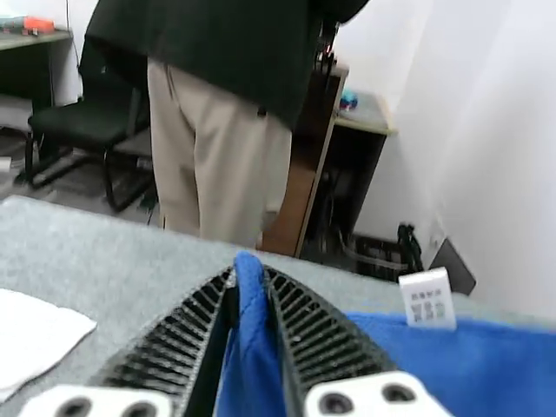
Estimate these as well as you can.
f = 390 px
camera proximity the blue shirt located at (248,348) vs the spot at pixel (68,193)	blue shirt located at (248,348)
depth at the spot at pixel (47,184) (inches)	77
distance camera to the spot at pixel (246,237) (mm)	862
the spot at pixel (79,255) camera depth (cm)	61
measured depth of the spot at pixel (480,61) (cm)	116
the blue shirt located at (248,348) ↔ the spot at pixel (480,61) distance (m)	1.31
